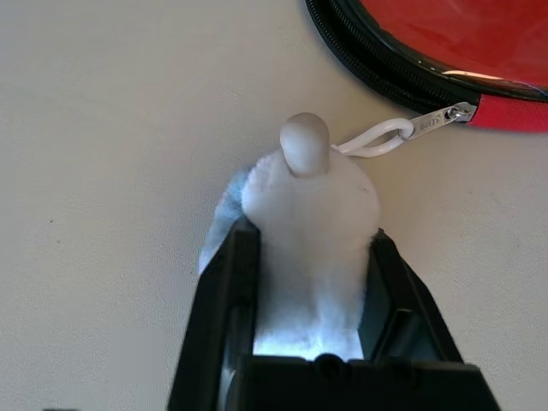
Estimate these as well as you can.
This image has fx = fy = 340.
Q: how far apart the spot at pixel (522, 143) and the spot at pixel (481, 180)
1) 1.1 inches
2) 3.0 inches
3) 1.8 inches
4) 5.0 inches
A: 1
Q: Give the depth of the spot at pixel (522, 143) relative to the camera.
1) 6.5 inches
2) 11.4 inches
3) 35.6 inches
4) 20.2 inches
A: 1
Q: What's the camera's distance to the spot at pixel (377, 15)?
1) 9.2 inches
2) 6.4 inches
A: 2
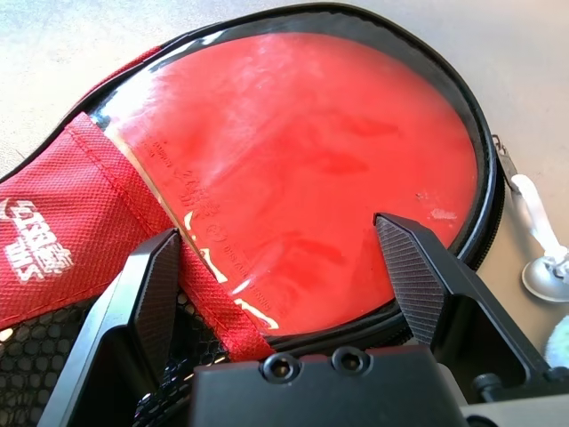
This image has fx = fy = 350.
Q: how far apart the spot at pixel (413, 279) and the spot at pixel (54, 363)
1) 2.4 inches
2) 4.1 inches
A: 2
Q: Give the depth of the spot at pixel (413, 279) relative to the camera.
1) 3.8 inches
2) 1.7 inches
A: 1
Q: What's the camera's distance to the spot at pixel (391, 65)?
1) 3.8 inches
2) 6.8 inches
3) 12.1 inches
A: 2
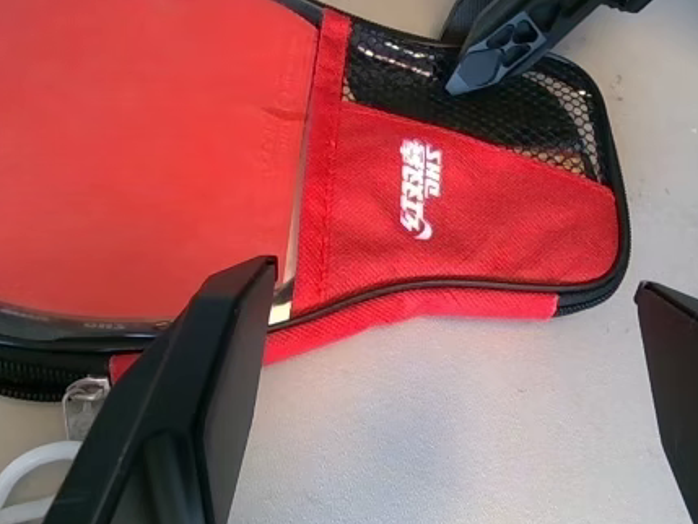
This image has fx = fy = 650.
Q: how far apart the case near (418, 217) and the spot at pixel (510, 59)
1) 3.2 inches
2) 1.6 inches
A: 1
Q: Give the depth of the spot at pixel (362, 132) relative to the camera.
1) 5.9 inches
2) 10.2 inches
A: 2
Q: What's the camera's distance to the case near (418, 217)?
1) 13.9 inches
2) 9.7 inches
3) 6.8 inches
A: 2
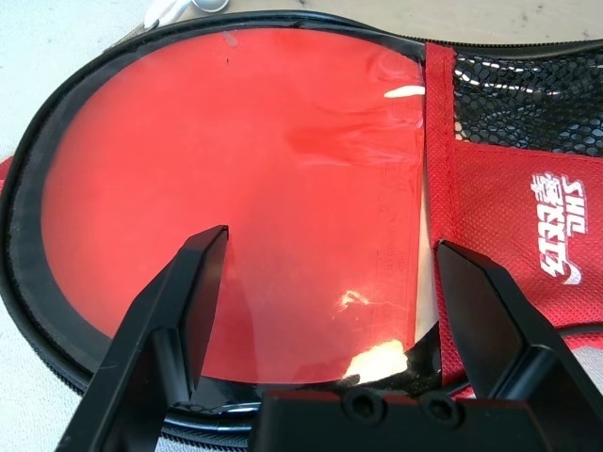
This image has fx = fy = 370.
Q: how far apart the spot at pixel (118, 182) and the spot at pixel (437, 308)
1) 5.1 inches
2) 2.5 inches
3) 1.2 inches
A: 1
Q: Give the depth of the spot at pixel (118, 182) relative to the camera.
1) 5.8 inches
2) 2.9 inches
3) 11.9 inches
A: 1
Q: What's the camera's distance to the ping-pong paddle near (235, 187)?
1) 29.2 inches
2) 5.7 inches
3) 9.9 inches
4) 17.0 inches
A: 2
